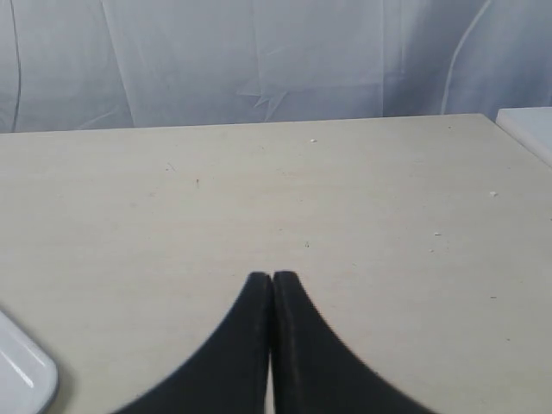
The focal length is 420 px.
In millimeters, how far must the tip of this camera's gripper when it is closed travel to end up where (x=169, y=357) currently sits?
225

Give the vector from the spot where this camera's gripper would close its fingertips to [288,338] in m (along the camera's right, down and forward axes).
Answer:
(0.003, -0.003, -0.037)

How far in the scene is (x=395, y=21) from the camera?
712mm

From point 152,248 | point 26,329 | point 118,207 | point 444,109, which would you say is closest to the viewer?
point 26,329

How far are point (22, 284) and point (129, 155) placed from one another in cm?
25.2

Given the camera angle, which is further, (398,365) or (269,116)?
(269,116)

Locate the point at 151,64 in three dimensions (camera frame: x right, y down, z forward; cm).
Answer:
(-21.9, -22.5, 76.0)

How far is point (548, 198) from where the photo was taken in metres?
0.481

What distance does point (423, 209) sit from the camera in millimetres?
468

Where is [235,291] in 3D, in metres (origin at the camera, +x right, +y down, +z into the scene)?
(-0.034, 0.087, 0.366)

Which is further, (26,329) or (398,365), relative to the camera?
(26,329)

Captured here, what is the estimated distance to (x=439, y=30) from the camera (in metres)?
0.722

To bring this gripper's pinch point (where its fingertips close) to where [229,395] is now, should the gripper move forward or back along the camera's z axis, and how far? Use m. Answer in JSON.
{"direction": "back", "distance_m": 0.058}

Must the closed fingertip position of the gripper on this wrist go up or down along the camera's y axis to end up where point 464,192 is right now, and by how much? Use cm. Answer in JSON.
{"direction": "up", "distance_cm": 3.0}

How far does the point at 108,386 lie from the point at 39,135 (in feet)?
1.605

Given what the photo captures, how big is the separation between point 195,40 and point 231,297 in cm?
51.9

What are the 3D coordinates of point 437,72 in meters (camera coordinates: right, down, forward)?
(0.289, -0.211, 0.761)

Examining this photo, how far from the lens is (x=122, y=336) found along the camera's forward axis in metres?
0.329

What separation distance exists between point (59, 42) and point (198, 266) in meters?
0.569

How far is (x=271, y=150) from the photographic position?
0.600m

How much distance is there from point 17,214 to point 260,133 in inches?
13.23

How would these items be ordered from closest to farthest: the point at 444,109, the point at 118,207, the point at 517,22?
the point at 118,207
the point at 517,22
the point at 444,109

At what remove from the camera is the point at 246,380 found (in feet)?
0.221

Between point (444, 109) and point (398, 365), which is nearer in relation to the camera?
point (398, 365)

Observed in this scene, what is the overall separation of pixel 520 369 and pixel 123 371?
278 millimetres

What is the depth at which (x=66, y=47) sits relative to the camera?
2.467ft

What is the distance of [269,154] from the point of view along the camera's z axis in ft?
1.935
